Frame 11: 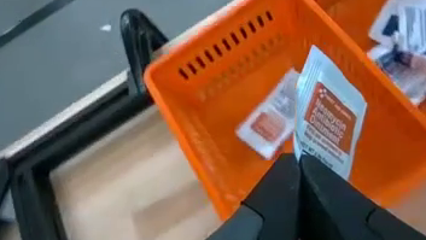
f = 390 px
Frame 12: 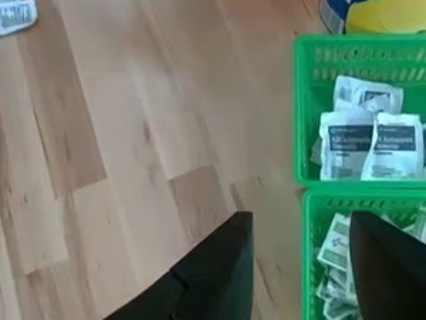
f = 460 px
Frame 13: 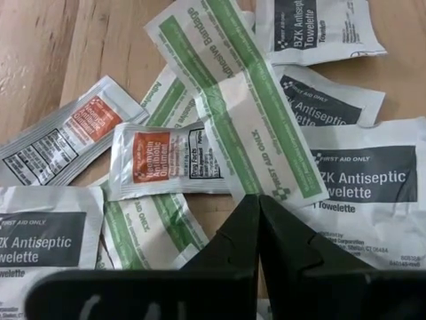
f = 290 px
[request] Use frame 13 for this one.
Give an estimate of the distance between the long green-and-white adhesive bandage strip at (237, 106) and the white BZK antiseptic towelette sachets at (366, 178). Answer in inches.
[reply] 2.2 in
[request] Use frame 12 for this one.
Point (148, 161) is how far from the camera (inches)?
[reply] 14.8 in
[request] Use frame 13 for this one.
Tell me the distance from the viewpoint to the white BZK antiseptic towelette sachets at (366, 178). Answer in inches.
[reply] 4.1 in
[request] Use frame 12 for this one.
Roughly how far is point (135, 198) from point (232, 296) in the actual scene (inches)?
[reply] 11.9 in
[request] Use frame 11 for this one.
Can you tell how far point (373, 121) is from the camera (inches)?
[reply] 9.4 in
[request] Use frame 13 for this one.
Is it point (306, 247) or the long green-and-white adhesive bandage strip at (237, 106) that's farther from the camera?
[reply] The long green-and-white adhesive bandage strip at (237, 106)
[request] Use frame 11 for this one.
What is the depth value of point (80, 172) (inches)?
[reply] 12.5 in
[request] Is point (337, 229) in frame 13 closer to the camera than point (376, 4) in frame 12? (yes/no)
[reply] Yes
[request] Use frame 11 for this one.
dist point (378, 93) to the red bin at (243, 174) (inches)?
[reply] 4.1 in
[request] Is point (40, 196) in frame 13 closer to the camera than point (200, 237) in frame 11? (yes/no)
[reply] Yes
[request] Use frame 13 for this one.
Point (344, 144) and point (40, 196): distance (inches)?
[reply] 4.9 in
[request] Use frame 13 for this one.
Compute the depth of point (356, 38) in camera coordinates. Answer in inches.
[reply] 5.0 in
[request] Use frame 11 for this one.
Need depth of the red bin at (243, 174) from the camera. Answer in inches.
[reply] 10.3 in
